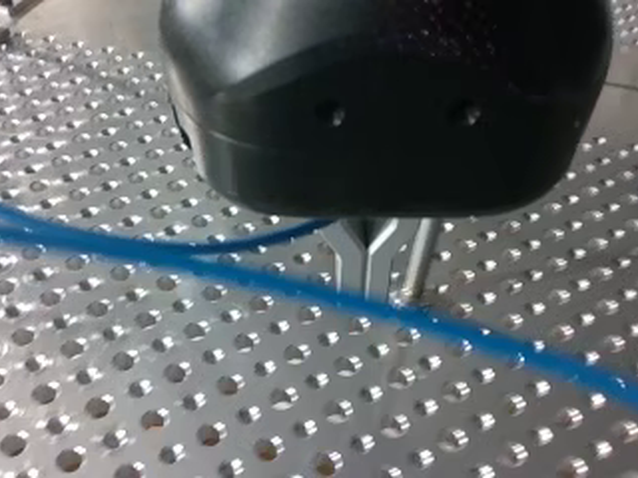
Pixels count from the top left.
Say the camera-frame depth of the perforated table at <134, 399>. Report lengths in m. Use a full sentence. In this image, the depth of the perforated table at <134, 399> is roughly 0.210 m.
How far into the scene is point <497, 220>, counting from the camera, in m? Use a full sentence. In camera coordinates, point <497, 220> has a depth of 0.292 m.
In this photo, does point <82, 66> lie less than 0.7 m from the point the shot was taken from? Yes.
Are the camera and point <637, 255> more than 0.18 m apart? Yes.
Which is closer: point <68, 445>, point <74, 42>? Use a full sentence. Out of point <68, 445> and point <74, 42>, closest to the camera is point <68, 445>.
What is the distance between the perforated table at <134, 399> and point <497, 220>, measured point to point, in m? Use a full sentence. Taking depth into account, the perforated table at <134, 399> and point <497, 220> are 0.183 m apart.
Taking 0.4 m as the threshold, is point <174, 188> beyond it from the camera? No.
